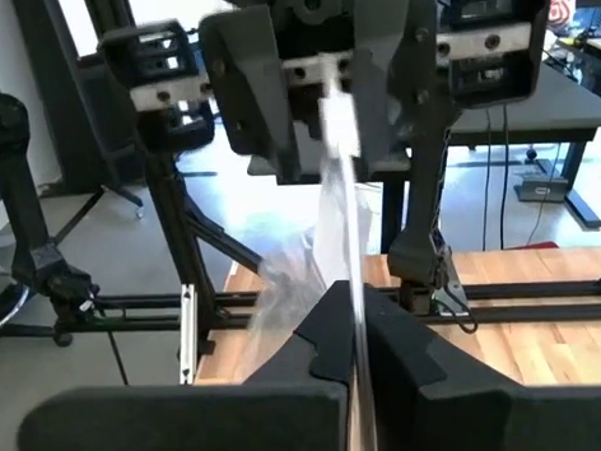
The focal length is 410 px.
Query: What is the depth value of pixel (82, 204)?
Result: Its depth is about 2674 millimeters.
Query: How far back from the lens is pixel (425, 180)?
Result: Roughly 544 millimeters from the viewpoint.
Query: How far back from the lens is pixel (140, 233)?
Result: Close to 2306 millimeters.
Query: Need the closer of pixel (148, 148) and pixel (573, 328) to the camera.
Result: That would be pixel (148, 148).
